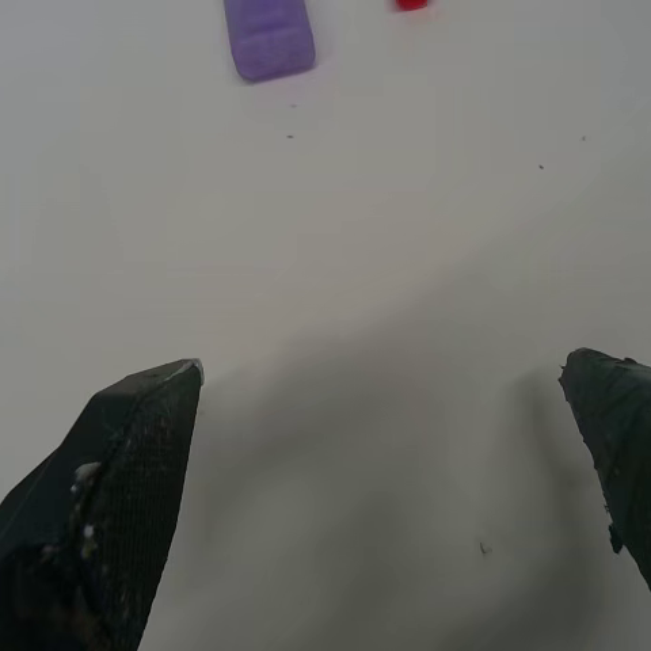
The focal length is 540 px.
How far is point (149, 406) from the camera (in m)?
0.078
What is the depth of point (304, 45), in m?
0.173
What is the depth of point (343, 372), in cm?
13.0
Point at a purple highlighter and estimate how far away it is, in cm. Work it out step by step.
Pixel: (269, 30)
Edges: (231, 42), (310, 29)
Apparent size = sqrt((310 - 231)**2 + (42 - 29)**2) = 80 px
Real size ~ 2.6 cm
Distance from the camera = focal length * real size / apparent size = 540 * 2.6 / 80 = 17.6 cm
